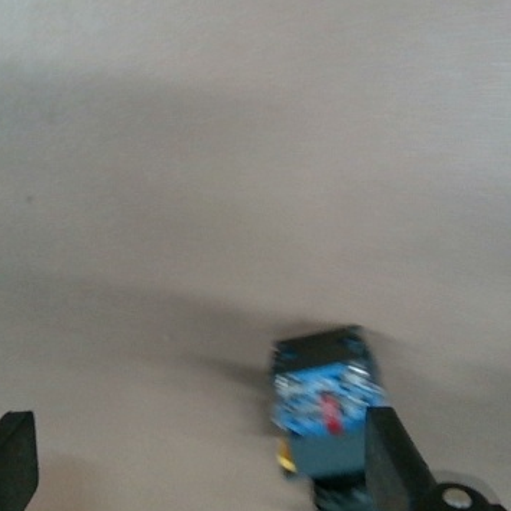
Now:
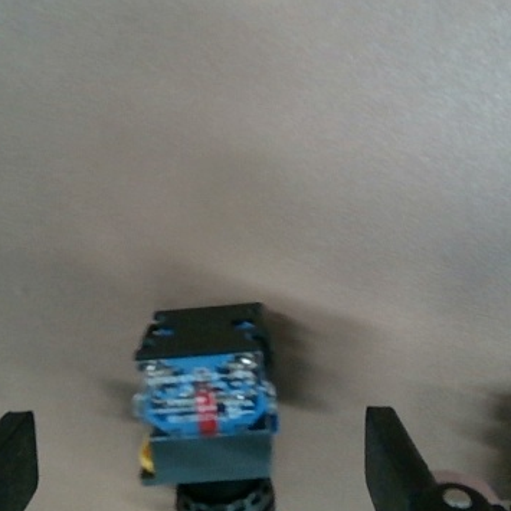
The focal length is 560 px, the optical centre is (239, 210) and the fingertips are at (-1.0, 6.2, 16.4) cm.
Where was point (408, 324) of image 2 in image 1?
[485, 327]
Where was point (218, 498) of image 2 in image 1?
[346, 485]
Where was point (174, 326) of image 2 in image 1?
[294, 350]
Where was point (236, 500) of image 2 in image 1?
[359, 484]
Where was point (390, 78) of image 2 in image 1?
[436, 133]
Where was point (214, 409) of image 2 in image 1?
[337, 411]
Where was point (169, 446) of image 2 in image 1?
[302, 447]
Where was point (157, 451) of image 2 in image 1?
[294, 451]
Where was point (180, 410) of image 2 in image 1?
[310, 415]
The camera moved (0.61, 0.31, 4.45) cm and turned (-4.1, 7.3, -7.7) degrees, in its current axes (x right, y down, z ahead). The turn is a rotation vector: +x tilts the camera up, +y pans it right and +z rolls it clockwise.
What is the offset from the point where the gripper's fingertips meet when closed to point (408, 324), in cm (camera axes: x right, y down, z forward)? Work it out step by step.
Match in image 1: (485, 327)
Lens distortion: small, but the shift is too small to rely on once the turn is undone
Depth by eye: about 16.5 cm
Right of the camera = (x - centre x) * depth / focal length = (408 - 239) * 16.5 / 560 = 5.0 cm
Down from the camera = (y - centre y) * depth / focal length = (324 - 210) * 16.5 / 560 = 3.4 cm
Offset = (right, down, depth) - fingertips = (5.0, 3.4, 16.5) - (-1.0, 6.2, 16.4) = (6.0, -2.8, 0.1) cm
Is that point where the fingertips would close? no
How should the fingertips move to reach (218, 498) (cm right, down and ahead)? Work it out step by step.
Match in image 1: (346, 485)
Lens distortion: small
With the camera's turn undone = (346, 485) rotated by (4.1, -7.3, 7.7) degrees = (238, 441)
Disparity in y = 441 - 498 = -57 px
Pixels from centre = 441 - 210 = 231 px
Depth = (focal length * move down - pixels from centre * move ahead) / disparity = (560 * 0.31 - 231 * 4.45) / (-57) = (173.6 - 1027.95) / (-57) = -854.35 / (-57) = 15.0 cm
Right of the camera = (x - centre x) * depth / focal length = (218 - 239) * 15.0 / 560 = -0.6 cm
Down from the camera = (y - centre y) * depth / focal length = (498 - 210) * 15.0 / 560 = 7.7 cm
Offset = (right, down, depth) - fingertips = (-0.6, 7.7, 15.0) - (-1.0, 6.2, 16.4) = (0.4, 1.5, -1.4) cm
Is that point where the fingertips would close? maybe
